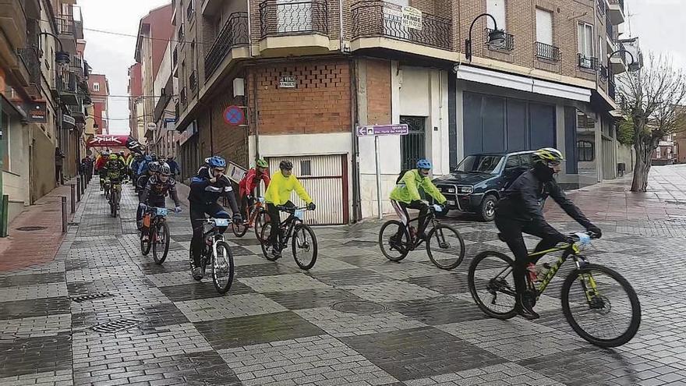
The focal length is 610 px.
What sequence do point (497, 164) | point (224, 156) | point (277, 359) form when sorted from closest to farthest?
1. point (277, 359)
2. point (497, 164)
3. point (224, 156)

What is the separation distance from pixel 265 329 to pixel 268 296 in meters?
1.54

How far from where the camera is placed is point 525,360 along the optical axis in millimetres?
5043

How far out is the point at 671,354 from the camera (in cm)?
514

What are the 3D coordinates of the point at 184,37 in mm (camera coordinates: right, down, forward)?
(-8121, -7981, 31000)

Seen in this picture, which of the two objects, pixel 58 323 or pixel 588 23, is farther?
pixel 588 23

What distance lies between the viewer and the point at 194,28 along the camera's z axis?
27109 mm

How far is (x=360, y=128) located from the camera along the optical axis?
1580 cm

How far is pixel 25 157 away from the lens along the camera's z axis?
2008cm

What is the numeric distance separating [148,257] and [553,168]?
301 inches

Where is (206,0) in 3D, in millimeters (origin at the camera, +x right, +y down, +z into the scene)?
(-5198, -7358, 23141)

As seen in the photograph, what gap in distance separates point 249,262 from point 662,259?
685 cm

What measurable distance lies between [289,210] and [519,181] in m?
4.79

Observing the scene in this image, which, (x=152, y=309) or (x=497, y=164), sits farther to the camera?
(x=497, y=164)

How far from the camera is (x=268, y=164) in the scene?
17.4 m

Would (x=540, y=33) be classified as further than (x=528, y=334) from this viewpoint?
Yes

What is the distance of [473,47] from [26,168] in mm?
15352

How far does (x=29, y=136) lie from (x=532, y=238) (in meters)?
16.8

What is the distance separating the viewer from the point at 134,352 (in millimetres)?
5363

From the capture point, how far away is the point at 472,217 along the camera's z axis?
667 inches

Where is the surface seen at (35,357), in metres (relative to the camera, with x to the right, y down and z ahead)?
(-2.69, 1.44, 5.30)

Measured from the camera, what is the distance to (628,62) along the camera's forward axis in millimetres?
38406

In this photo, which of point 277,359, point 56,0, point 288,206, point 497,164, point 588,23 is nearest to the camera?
point 277,359
